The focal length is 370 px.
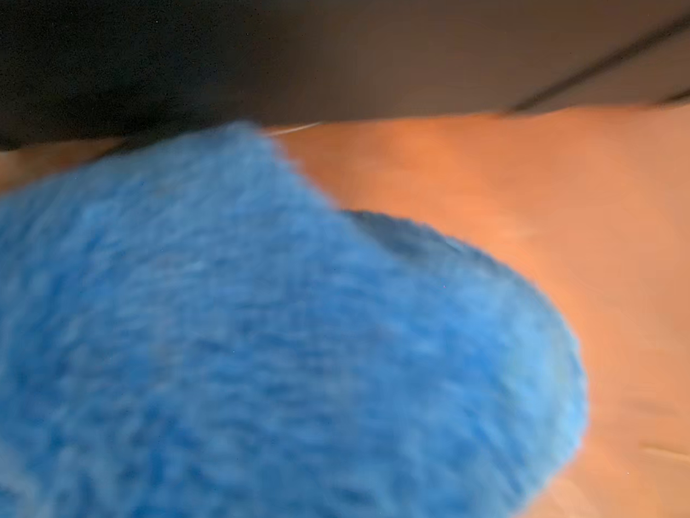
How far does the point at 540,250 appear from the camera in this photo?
0.528 feet

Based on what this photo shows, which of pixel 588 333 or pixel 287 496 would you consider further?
pixel 588 333

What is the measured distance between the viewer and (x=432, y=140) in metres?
0.147

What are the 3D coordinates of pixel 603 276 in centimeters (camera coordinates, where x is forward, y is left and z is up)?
(17.1, -11.0, -0.6)

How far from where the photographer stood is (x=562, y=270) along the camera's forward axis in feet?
0.539

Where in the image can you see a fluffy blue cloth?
[230, 365]

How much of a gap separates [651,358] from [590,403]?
0.037m

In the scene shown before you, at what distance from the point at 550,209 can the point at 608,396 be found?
7.9cm

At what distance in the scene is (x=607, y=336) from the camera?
0.565 feet

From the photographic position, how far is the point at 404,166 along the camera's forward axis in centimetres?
14.3

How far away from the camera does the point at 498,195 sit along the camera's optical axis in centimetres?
15.5

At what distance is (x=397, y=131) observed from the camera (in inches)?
5.60

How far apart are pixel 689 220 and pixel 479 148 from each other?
0.369 ft

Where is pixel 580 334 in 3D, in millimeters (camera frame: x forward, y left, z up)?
(168, -98, -29)

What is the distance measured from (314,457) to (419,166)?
111mm

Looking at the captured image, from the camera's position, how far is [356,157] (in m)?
0.138
